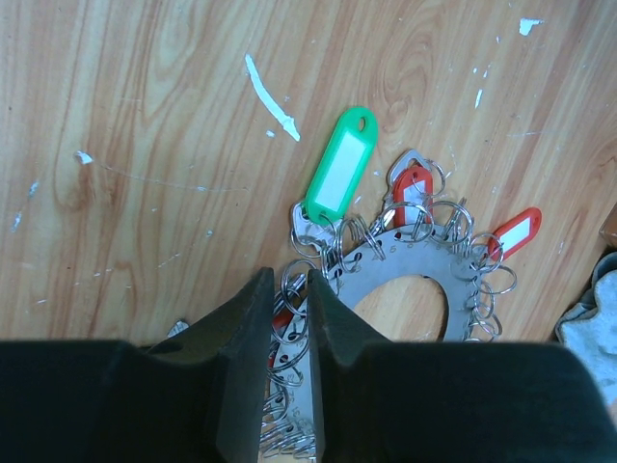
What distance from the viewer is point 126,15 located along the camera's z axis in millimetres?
103

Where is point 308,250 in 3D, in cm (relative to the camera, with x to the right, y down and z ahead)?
(0.1, 0.9, 15.9)

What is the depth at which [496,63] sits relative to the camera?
176mm

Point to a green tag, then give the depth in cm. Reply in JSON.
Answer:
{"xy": [339, 172], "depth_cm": 14.9}

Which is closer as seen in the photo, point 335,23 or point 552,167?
point 335,23

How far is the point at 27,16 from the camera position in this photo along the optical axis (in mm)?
94

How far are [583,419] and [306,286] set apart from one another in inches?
5.34

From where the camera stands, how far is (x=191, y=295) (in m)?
0.140

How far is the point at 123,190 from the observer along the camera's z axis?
11.7 cm

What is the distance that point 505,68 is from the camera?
0.180 metres

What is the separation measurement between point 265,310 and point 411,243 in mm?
92

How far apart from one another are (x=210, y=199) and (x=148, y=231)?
0.91 inches

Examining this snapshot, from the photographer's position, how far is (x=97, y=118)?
0.108 m

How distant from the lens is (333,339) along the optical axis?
3.14 inches

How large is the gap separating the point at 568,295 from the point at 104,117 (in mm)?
339

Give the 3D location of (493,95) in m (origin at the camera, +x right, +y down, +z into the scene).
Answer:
(0.092, -0.066, 0.182)

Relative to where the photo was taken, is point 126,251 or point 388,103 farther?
point 388,103

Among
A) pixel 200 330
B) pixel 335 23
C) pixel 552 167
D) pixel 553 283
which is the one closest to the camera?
pixel 200 330
